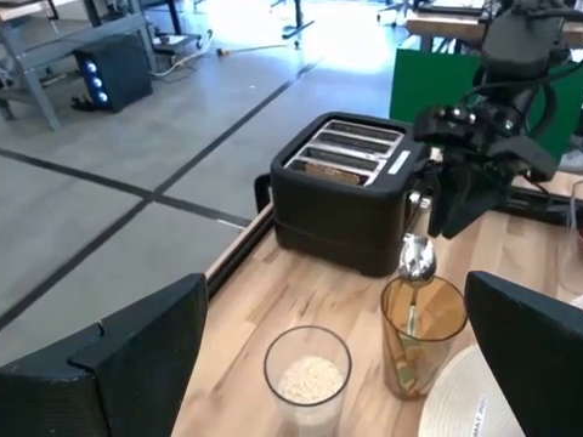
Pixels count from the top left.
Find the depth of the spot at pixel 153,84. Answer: The depth is 393.4 centimetres.
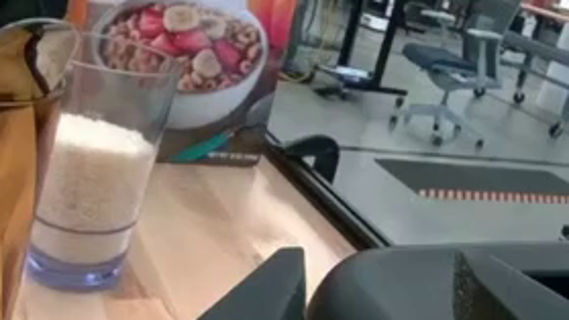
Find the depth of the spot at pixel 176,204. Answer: The depth is 56.9 centimetres.
